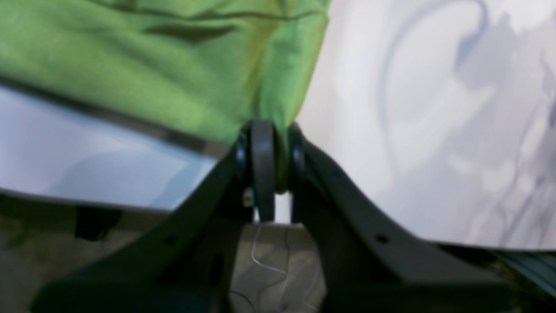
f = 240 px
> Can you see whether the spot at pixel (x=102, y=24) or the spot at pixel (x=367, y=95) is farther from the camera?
It would be the spot at pixel (x=367, y=95).
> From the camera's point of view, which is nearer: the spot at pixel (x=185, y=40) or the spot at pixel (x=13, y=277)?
Going with the spot at pixel (x=185, y=40).
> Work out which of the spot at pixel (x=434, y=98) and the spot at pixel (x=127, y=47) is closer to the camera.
That would be the spot at pixel (x=127, y=47).
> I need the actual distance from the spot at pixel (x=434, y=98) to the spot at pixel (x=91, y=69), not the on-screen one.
I get 8.7 inches.
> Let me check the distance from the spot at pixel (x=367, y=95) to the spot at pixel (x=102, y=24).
roughly 6.2 inches
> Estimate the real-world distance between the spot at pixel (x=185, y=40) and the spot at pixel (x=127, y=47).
Somewhere around 1.0 inches.
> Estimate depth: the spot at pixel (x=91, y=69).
Close to 4.4 inches.
